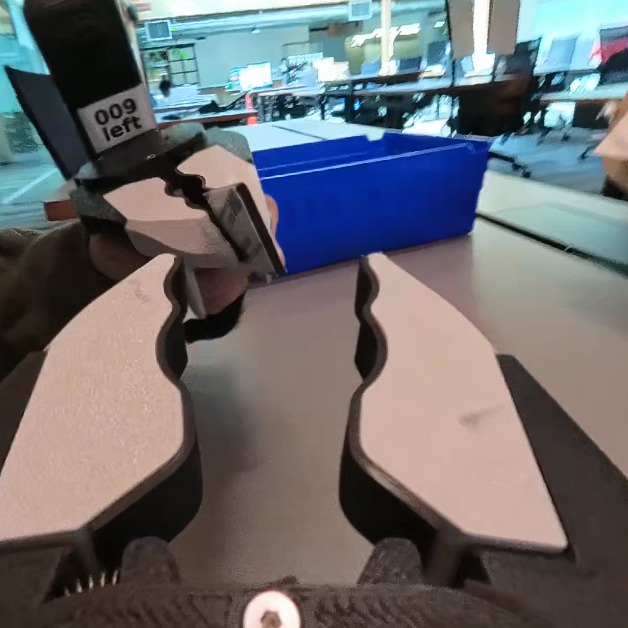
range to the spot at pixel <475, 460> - 7.5 centimetres
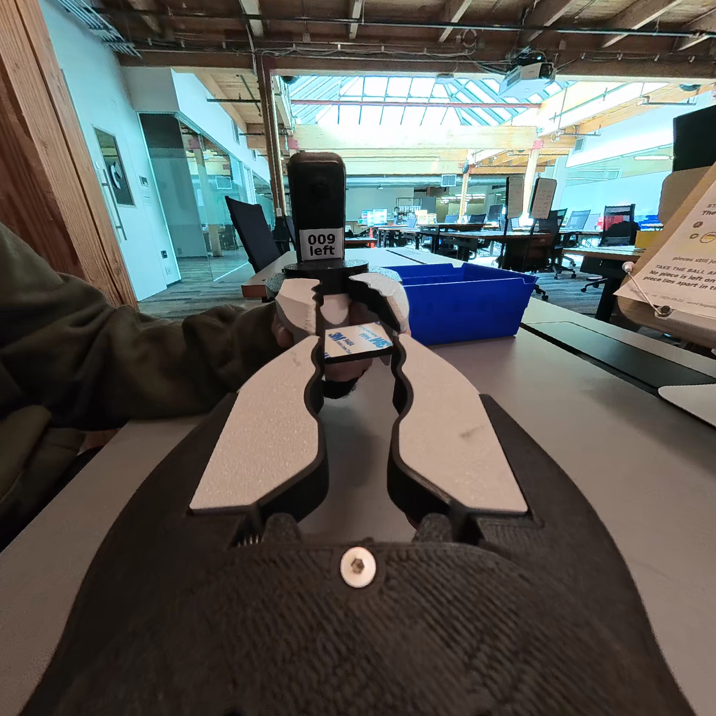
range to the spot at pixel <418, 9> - 388.9 centimetres
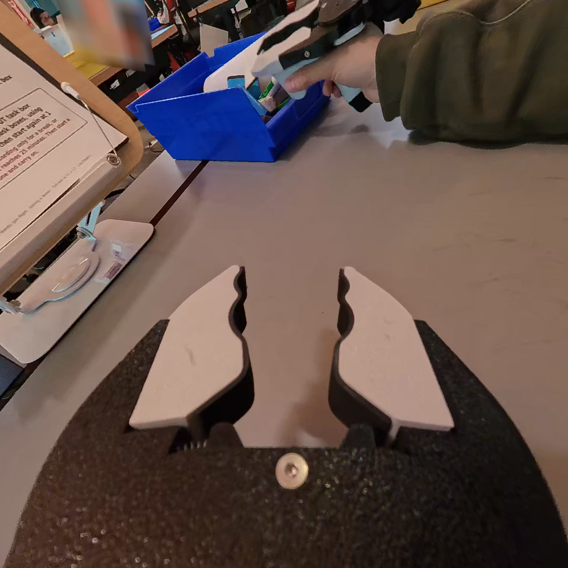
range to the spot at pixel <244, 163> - 42.7 centimetres
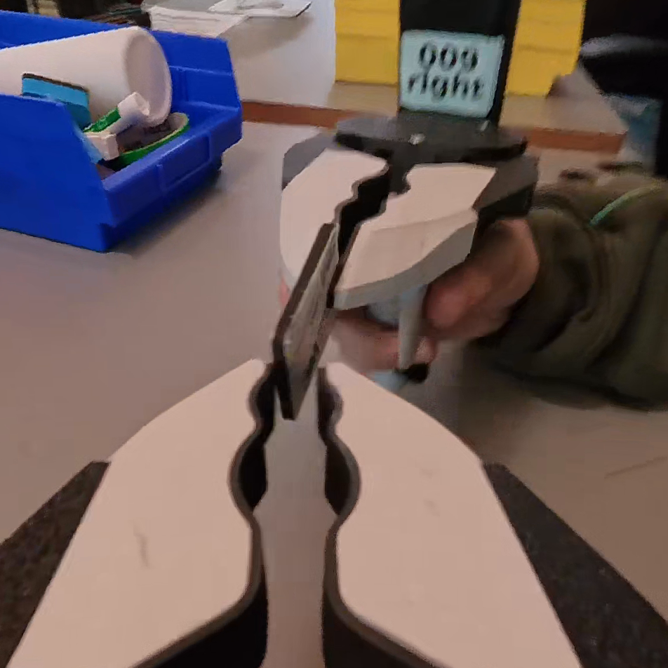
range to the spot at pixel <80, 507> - 8.0 centimetres
